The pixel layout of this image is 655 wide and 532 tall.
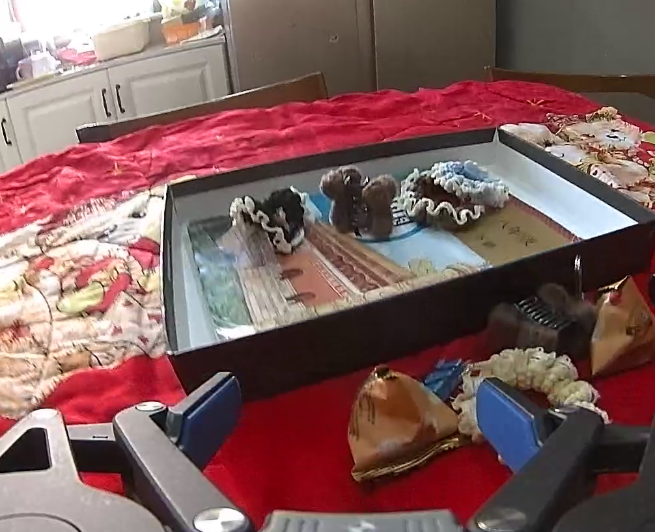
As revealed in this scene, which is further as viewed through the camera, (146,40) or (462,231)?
(146,40)

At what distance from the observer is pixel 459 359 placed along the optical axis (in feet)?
0.806

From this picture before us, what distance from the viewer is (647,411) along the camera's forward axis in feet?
0.637

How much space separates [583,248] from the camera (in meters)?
0.255

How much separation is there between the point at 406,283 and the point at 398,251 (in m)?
0.038

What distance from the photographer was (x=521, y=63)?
1.506m

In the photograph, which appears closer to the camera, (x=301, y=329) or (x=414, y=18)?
(x=301, y=329)

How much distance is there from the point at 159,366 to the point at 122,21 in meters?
1.806

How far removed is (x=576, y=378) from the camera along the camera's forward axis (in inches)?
8.07

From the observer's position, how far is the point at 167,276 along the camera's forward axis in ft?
0.922

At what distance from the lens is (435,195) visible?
1.242ft

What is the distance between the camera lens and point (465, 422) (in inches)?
7.82

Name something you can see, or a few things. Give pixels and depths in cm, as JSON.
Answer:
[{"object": "black-and-white scrunchie", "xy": [275, 220], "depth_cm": 32.4}, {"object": "cream scrunchie", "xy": [538, 376], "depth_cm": 20.7}, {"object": "shallow black box", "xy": [402, 330], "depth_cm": 24.3}, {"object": "blue clip", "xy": [444, 376], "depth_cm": 22.6}, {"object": "brown triangular pouch", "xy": [402, 428], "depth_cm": 18.7}]

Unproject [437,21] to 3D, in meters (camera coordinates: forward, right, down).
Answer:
(1.442, 0.356, -0.820)

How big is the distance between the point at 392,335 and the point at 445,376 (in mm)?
34

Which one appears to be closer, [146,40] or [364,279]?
[364,279]

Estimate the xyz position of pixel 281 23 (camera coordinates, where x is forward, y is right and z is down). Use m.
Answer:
(1.343, -0.150, -0.738)

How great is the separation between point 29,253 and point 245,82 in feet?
3.801
